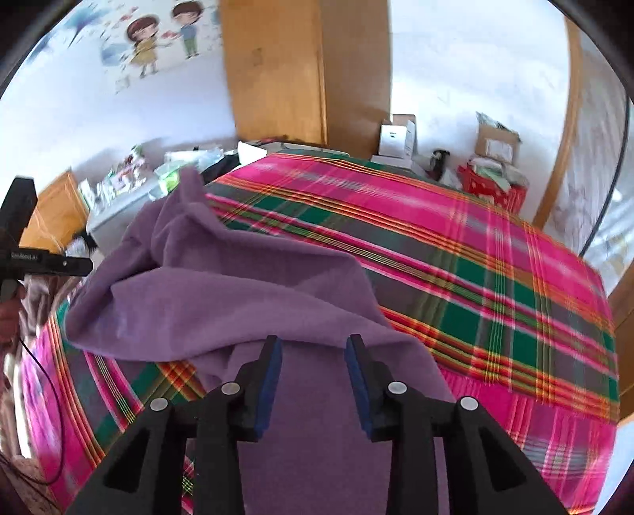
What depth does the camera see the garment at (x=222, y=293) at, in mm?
Looks like 174 mm.
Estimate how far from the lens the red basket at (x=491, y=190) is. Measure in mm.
Approximately 752 mm.
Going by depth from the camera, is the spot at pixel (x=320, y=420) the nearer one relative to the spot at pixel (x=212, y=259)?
yes
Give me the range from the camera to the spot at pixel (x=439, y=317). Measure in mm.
It's roughly 198 mm from the lens.
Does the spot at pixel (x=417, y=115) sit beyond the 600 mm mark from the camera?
yes
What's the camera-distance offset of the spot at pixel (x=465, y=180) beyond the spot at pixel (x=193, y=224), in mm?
It's 668 mm farther away.
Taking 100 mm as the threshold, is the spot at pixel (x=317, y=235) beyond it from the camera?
yes
